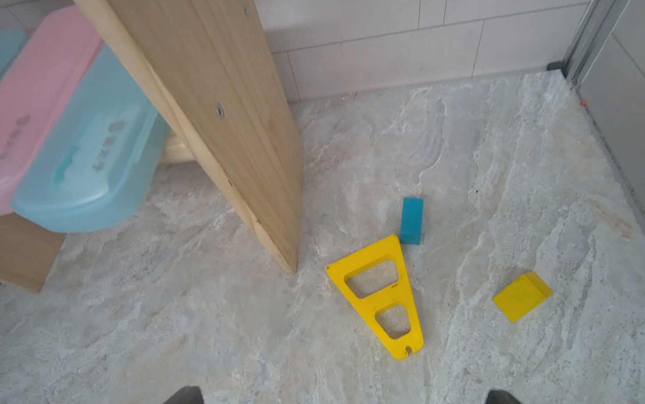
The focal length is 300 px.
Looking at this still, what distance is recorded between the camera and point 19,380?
0.385 m

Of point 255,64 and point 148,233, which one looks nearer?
point 255,64

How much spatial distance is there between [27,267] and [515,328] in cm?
64.1

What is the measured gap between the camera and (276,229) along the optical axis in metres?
0.322

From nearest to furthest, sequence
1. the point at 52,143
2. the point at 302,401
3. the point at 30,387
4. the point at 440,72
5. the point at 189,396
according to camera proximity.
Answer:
the point at 189,396
the point at 52,143
the point at 302,401
the point at 30,387
the point at 440,72

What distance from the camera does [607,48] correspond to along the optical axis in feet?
1.384

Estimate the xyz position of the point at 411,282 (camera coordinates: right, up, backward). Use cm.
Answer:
(10.6, -9.0, -33.8)

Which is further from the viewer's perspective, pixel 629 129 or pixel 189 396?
pixel 629 129

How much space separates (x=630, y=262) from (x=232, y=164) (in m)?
0.422

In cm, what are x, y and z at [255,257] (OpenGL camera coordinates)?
(-8.9, -7.2, -40.3)

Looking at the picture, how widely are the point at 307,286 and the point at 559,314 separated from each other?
280 millimetres

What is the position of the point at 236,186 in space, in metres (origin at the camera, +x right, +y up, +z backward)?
(-0.067, 0.010, -0.240)

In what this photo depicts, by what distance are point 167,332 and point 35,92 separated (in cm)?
26.3

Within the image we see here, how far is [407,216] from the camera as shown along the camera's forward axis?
358 millimetres

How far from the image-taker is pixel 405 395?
27.8 centimetres

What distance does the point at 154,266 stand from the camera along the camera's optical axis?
0.433 m

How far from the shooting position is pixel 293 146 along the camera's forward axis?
0.418 metres

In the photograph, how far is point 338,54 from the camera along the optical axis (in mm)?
502

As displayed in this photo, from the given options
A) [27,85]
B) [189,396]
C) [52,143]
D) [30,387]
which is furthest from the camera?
[30,387]

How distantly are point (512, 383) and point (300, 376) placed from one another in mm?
215

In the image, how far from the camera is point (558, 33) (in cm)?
45.3

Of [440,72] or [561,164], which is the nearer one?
[561,164]

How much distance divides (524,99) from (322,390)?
19.04 inches
